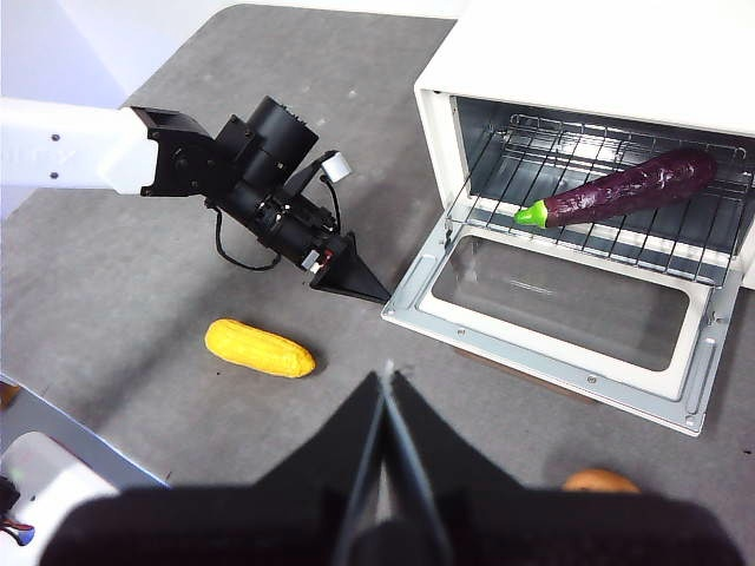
Can you estimate how wide the eggplant actually is? I need it in centimeters. Answer in a sentence.
To grasp the eggplant, the gripper must open about 3.7 centimeters.
Please check if the corn's width goes beyond 2 centimeters.
yes
Say how far the eggplant at (667, 179) is from the oven at (546, 97). I need it in centimeters. Answer in a sentence.
The segment joining the eggplant at (667, 179) and the oven at (546, 97) has a length of 13.0 centimeters.
So how far away from us is the corn in this picture? I need it in centimeters. Answer in a sentence.
Relative to the camera, the corn sits at a depth of 56.0 centimeters.
Could you estimate how far the eggplant is from the camera? I need it in centimeters. Answer in a sentence.
The estimated depth of the eggplant from the camera is 45.1 centimeters.
